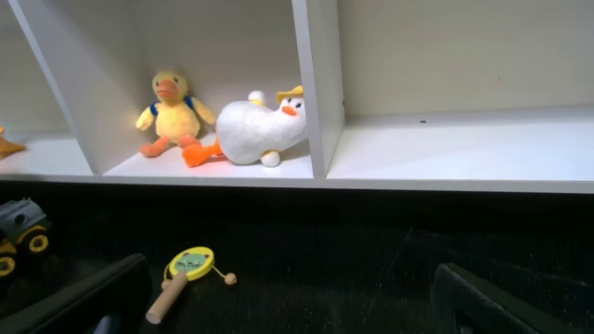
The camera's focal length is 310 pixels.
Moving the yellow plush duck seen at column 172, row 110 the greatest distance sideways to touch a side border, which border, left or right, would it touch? Right.
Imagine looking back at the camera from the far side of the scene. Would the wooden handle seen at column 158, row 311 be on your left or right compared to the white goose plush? Right.
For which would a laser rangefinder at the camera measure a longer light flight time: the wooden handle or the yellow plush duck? The yellow plush duck.
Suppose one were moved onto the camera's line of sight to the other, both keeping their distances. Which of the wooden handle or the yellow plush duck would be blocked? The yellow plush duck.
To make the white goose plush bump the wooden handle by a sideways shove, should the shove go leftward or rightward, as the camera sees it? Leftward.
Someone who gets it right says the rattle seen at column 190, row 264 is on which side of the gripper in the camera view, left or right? Left.
